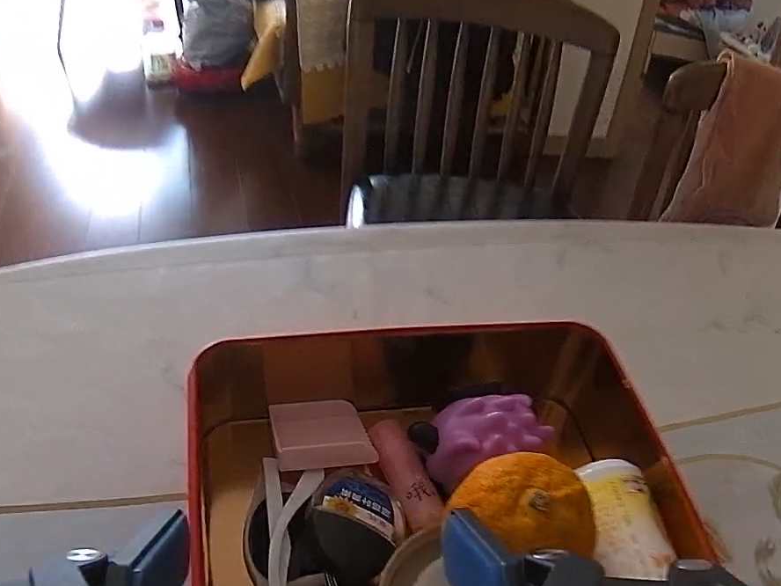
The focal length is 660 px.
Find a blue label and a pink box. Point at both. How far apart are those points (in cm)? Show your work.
Blue label: at (368, 499), depth ≈ 25.3 cm
Pink box: at (321, 435), depth ≈ 27.4 cm
Offset across the image ≈ 2.9 cm
Depth offset = 27.4 − 25.3 = 2.1 cm
Distance = √(offset across the image² + depth offset²) = √(2.9² + 2.1²) = 3.6 cm
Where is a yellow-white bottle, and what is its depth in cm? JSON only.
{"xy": [624, 514], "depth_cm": 22.2}
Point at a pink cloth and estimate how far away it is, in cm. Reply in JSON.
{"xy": [739, 140], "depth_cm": 79.9}
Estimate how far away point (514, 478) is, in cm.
20.1
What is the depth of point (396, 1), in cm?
89.4
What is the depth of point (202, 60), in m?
2.123
